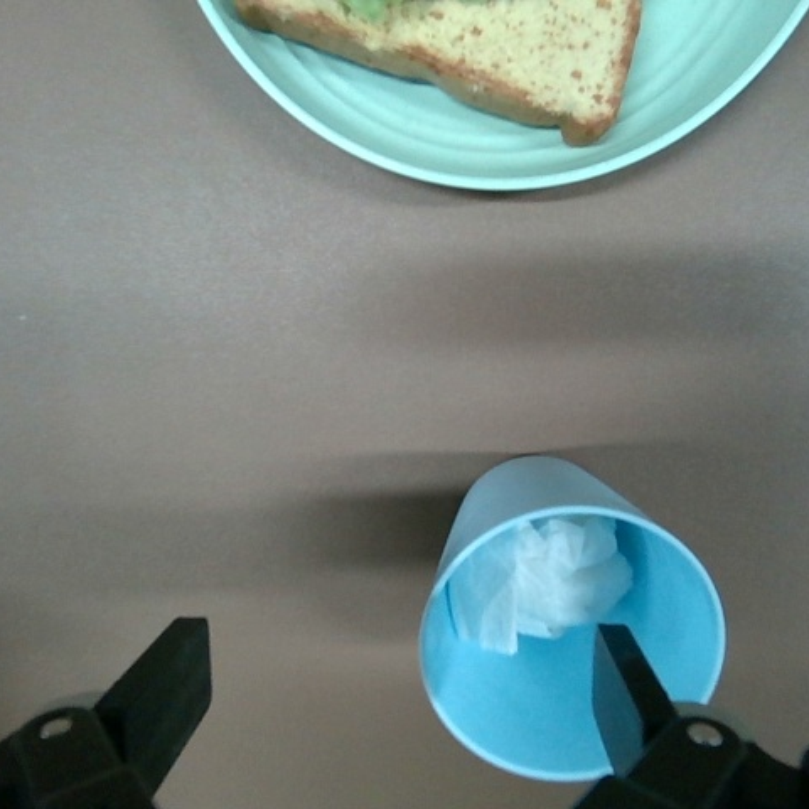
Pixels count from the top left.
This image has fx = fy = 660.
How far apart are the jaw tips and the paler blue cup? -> 1.9 in
